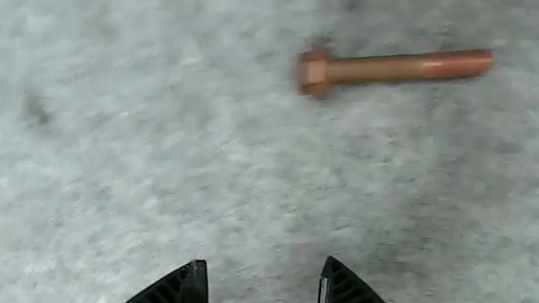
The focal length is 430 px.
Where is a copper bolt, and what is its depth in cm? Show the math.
Position in the image: (394, 67)
Edges: (296, 72), (485, 72)
Size in the image = 485 - 296 = 189 px
True size ≈ 7.5 cm
Depth = focal length × true size / size in the image = 430 × 7.5 / 189 = 17.1 cm
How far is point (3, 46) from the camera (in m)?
0.175
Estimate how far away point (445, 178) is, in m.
0.200
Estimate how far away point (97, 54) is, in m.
0.177
